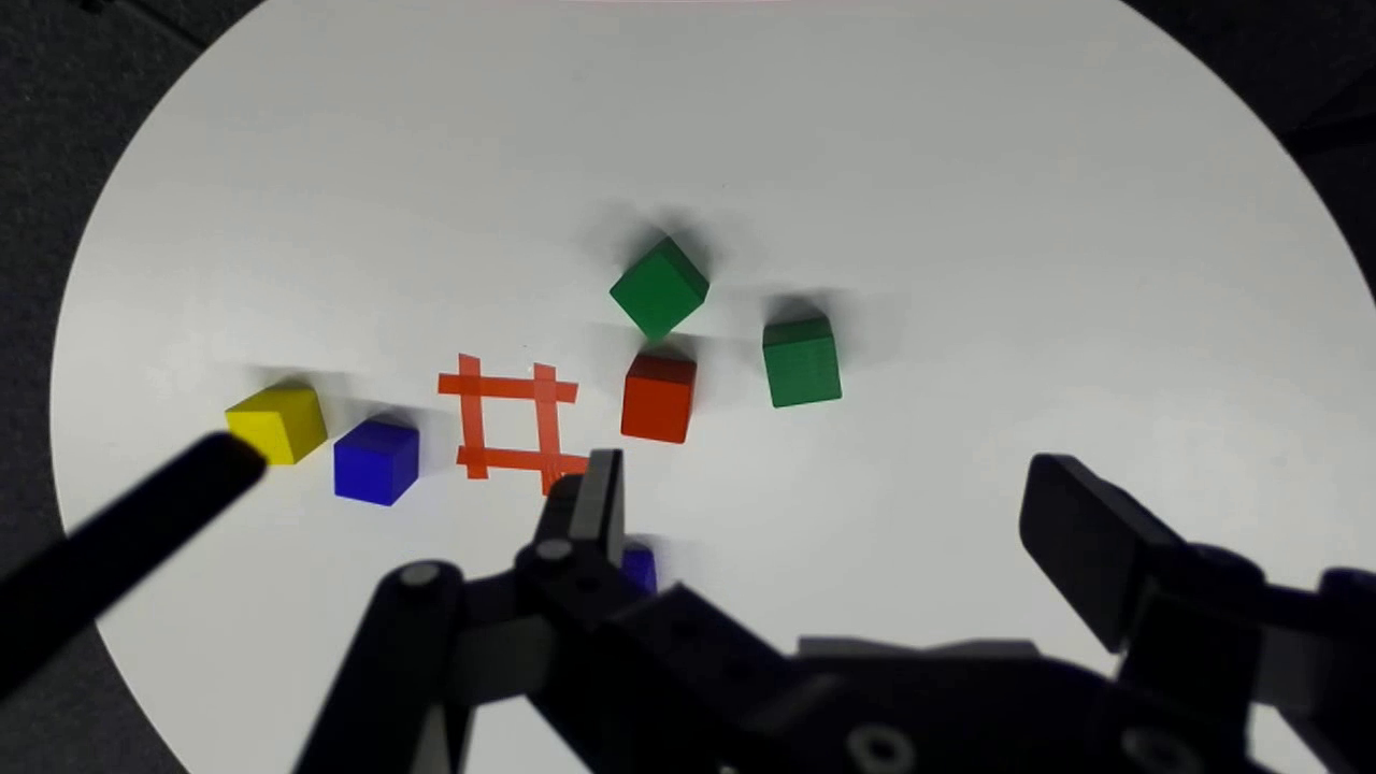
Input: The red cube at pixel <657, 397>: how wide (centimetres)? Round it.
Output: The red cube at pixel <657, 397>: about 5 centimetres.
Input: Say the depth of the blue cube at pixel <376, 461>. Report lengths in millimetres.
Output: Around 593 millimetres.
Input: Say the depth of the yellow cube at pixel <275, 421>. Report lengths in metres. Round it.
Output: 0.59 metres from the camera.
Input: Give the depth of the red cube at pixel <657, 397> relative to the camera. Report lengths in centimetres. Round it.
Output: It's roughly 54 centimetres from the lens.
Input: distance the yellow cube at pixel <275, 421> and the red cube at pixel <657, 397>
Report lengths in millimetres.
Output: They're about 314 millimetres apart.
